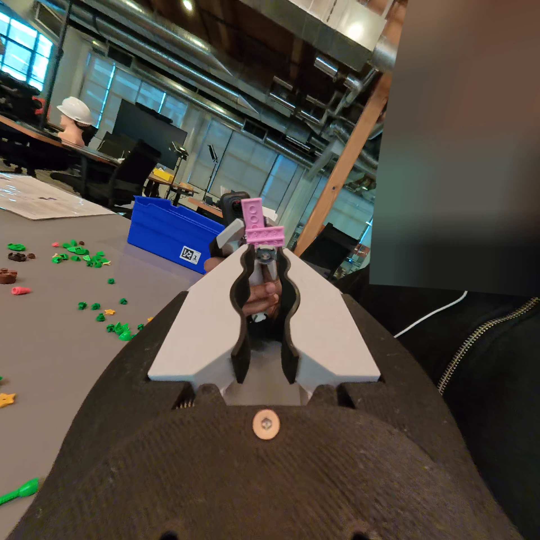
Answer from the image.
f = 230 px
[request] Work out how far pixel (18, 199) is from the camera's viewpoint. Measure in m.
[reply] Looks like 0.444 m.
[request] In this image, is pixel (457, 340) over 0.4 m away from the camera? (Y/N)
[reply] N
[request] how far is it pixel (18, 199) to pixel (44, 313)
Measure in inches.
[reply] I'd say 15.3 in.
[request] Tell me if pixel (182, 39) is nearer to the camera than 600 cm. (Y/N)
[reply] Y
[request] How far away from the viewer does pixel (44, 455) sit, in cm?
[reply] Depth: 13.4 cm.
